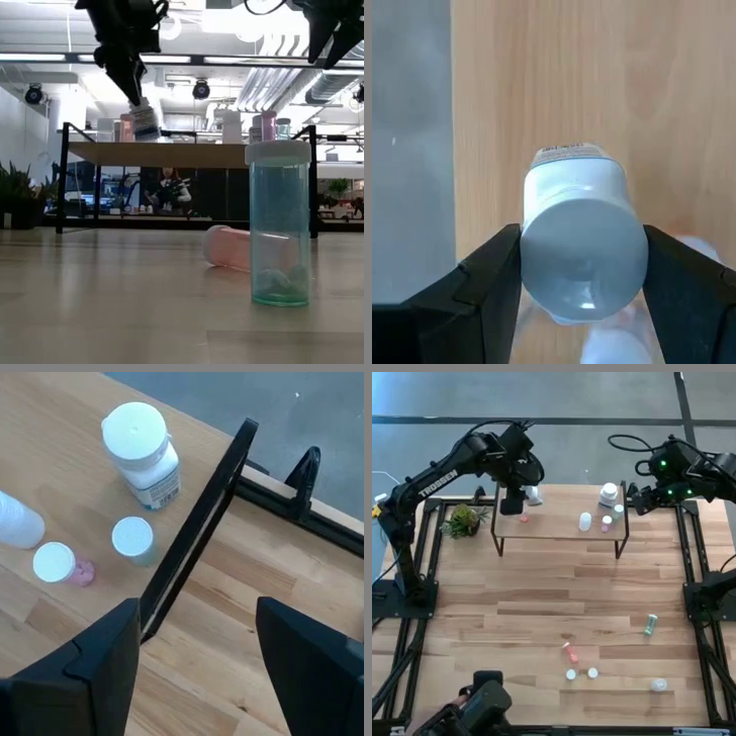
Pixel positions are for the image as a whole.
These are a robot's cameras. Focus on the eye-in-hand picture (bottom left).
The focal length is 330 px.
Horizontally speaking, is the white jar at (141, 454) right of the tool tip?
no
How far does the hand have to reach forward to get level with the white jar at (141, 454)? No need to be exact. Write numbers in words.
eleven centimetres
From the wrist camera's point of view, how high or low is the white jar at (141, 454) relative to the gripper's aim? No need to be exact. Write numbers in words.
up four centimetres
